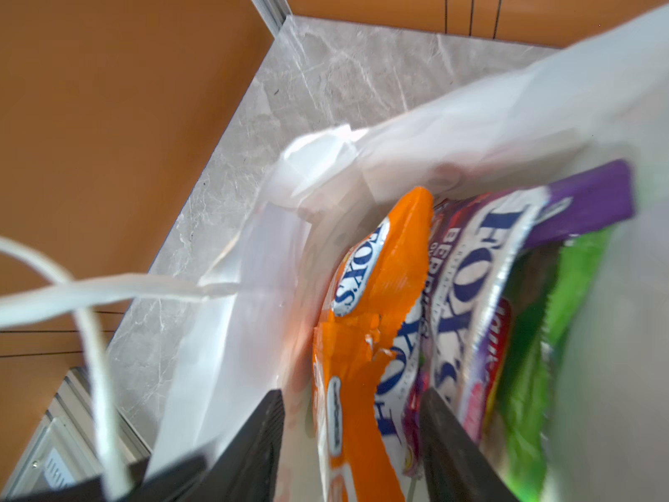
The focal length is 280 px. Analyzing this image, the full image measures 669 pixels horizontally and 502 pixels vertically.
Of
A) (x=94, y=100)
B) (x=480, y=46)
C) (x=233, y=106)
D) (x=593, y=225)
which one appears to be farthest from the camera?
(x=233, y=106)

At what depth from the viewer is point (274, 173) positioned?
9.8 cm

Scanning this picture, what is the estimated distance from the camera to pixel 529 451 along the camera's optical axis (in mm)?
98

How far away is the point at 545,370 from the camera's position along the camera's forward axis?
100mm

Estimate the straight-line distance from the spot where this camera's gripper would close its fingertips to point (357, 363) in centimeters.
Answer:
2.0

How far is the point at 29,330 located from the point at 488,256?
2.114ft

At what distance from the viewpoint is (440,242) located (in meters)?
0.134

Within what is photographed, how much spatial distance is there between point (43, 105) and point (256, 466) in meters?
0.509

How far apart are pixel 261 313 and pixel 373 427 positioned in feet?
0.201

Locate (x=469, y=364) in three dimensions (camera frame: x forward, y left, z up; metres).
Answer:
(0.095, -0.046, -0.036)

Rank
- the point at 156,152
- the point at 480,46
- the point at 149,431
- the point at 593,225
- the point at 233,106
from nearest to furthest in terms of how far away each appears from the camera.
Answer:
the point at 593,225
the point at 480,46
the point at 149,431
the point at 156,152
the point at 233,106

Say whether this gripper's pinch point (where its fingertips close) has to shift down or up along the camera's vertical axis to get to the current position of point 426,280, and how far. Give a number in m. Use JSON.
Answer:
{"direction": "up", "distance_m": 0.035}

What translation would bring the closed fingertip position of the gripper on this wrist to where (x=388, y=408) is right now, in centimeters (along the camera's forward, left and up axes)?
(2.8, -1.9, -1.6)

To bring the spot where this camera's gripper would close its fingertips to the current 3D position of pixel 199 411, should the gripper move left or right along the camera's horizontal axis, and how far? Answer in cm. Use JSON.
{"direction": "left", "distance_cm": 5.0}

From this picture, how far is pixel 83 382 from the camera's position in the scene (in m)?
0.514

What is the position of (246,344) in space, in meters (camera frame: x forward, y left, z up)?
(0.112, 0.033, -0.034)

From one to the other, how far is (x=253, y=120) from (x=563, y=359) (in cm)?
53.2

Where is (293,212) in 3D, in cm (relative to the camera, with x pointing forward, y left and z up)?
(11.2, 1.6, 1.4)

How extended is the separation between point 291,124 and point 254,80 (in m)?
0.142

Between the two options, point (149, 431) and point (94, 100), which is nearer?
point (94, 100)

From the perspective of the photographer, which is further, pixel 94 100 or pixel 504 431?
pixel 94 100

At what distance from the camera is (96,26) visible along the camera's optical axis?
380 mm

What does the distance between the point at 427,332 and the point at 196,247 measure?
453mm

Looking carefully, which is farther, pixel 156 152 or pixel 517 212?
pixel 156 152

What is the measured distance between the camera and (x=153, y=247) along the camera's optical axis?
1.819 ft

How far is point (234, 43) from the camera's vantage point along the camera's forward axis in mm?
526

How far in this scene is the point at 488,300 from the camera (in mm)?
94
